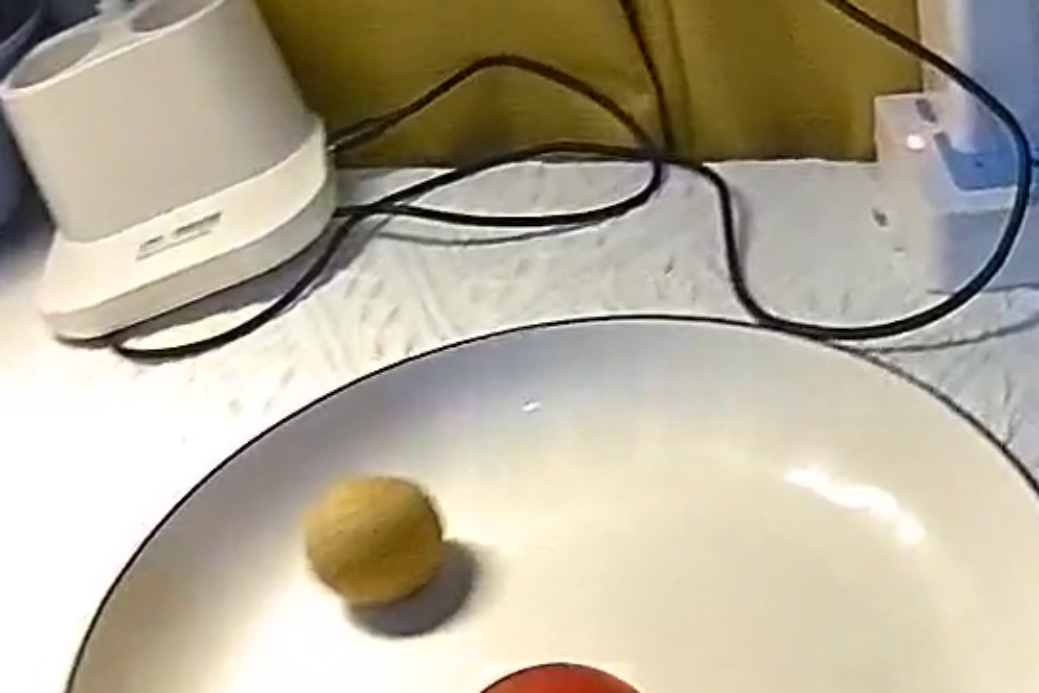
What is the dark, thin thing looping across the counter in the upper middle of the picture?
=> a black cable
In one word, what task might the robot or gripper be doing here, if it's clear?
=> Unclear
Grasp planning: width of the small tan round fruit @ x=377, y=538? Answer in centimetres. Round it.
=> 3
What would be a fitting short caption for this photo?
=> Countertop scene beside a wall
